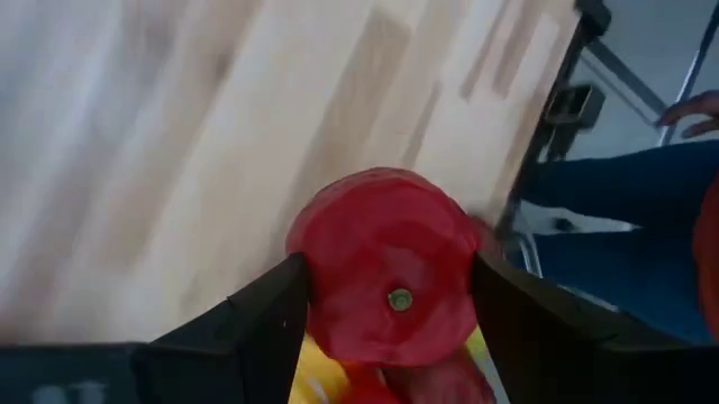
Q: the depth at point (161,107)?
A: 0.289 metres.
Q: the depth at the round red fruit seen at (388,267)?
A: 0.103 metres.
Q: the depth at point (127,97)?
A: 0.279 metres.
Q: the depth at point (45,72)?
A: 0.260 metres.
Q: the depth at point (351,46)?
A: 0.339 metres.
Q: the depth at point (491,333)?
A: 0.092 metres.
